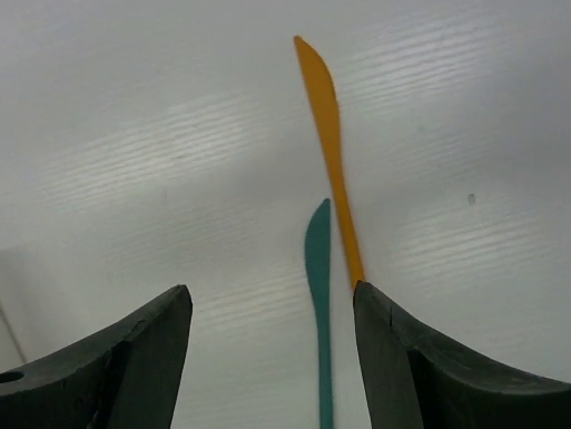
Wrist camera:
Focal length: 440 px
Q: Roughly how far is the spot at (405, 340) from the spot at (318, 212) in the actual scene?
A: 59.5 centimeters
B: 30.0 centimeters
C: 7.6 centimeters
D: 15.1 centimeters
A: D
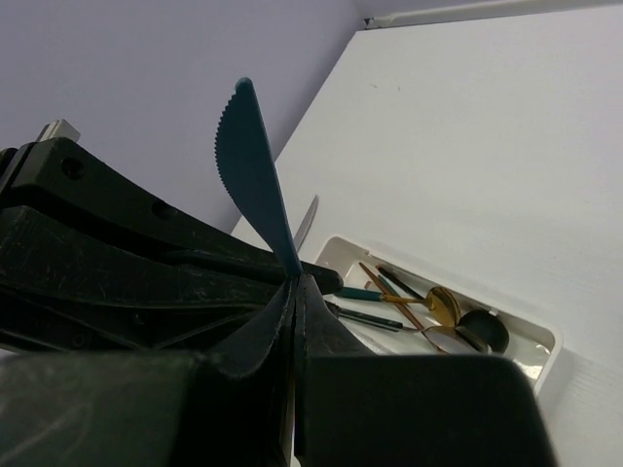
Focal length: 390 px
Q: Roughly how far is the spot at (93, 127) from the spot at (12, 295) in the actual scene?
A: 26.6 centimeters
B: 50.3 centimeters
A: B
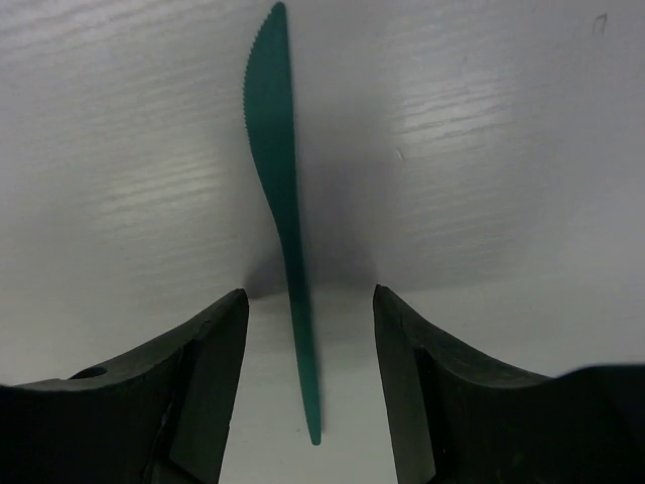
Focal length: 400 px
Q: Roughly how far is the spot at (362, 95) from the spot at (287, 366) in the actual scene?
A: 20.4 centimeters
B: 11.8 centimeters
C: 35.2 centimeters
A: B
